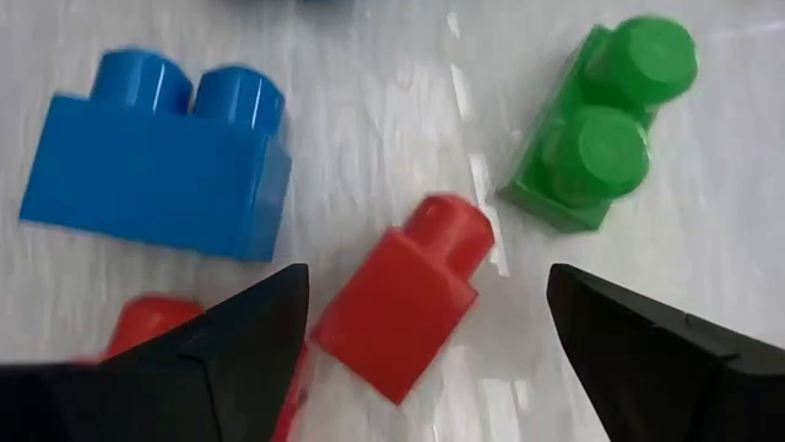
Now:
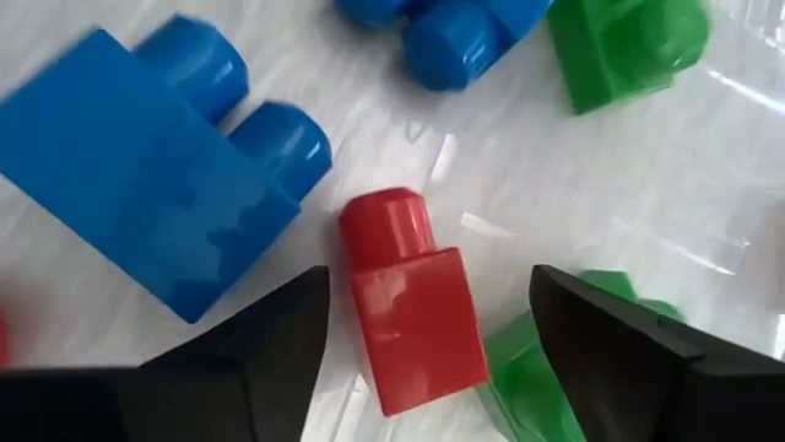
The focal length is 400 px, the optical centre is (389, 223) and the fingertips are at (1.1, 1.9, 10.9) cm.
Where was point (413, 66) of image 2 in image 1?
out of view
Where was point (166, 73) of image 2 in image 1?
[123, 98]
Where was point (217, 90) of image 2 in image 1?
[166, 89]
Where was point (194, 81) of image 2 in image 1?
[144, 92]
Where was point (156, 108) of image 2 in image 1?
[130, 126]
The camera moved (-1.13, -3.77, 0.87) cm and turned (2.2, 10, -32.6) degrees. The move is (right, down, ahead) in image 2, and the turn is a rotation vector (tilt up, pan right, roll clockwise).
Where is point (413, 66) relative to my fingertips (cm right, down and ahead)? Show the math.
Match in image 1: out of view, so can't triangulate
Depth: about 13.6 cm
Right of the camera = (x - centre x) * depth / focal length = (413 - 389) * 13.6 / 400 = 0.8 cm
Down from the camera = (y - centre y) * depth / focal length = (66 - 223) * 13.6 / 400 = -5.3 cm
Offset = (right, down, depth) - fingertips = (0.8, -5.3, 13.6) - (1.1, 1.9, 10.9) = (-0.3, -7.2, 2.7) cm
Between the fingers? no
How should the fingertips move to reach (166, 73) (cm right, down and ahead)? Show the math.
Match in image 1: (123, 98)
Lens distortion: small
Corrected for the turn = (123, 98) rotated by (-2.2, -10, 32.6) degrees = (143, -56)
Shift in y = -56 - 73 = -129 px
Pixels from centre = -56 - 223 = -279 px
Depth = (focal length * move down - pixels from centre * move ahead) / shift = (400 * (-3.77) - (-279) * 0.87) / (-129) = (-1508 - (-242.73)) / (-129) = -1265.27 / (-129) = 9.8 cm
Right of the camera = (x - centre x) * depth / focal length = (166 - 389) * 9.8 / 400 = -5.5 cm
Down from the camera = (y - centre y) * depth / focal length = (73 - 223) * 9.8 / 400 = -3.7 cm
Offset = (right, down, depth) - fingertips = (-5.5, -3.7, 9.8) - (1.1, 1.9, 10.9) = (-6.6, -5.6, -1.1) cm
Between the fingers? no
